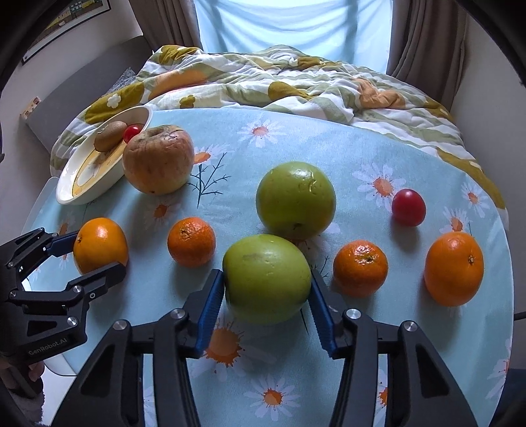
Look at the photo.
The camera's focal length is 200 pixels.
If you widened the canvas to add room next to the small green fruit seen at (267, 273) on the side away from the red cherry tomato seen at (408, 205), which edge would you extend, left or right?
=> Left
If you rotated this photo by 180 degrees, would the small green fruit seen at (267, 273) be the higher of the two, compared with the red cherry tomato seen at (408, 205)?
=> Yes
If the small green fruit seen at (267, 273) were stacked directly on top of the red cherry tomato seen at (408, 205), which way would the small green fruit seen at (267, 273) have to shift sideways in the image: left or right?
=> Right
